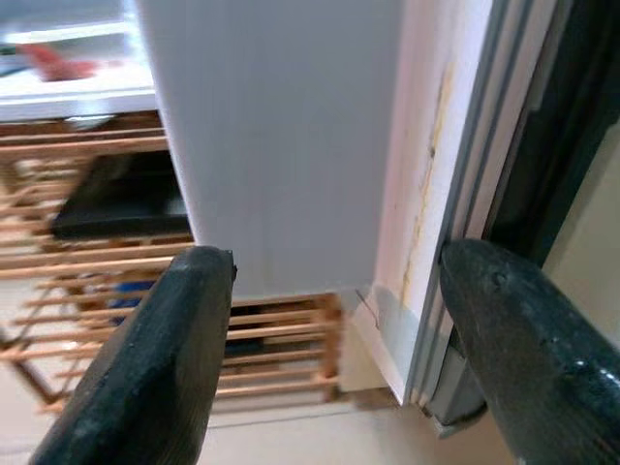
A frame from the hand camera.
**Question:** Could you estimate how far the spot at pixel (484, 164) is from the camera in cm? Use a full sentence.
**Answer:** The spot at pixel (484, 164) has a depth from the camera of 8.6 cm.

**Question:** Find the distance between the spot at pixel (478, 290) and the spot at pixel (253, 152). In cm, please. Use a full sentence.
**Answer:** The actual distance between the spot at pixel (478, 290) and the spot at pixel (253, 152) is close to 6.3 cm.

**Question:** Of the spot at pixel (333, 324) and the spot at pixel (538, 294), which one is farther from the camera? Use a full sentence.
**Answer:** Comparing the spot at pixel (333, 324) and the spot at pixel (538, 294), the more distant object is the spot at pixel (333, 324).

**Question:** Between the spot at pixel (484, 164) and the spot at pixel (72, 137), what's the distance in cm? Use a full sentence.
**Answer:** From the spot at pixel (484, 164) to the spot at pixel (72, 137) it is 50.6 cm.

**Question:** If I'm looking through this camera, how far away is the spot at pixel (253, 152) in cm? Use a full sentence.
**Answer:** The depth at the spot at pixel (253, 152) is 10.2 cm.

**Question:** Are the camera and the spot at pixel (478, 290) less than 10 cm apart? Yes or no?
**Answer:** yes

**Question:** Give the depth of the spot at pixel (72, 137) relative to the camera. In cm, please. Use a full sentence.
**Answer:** The distance between the lens and the spot at pixel (72, 137) is 46.5 cm.

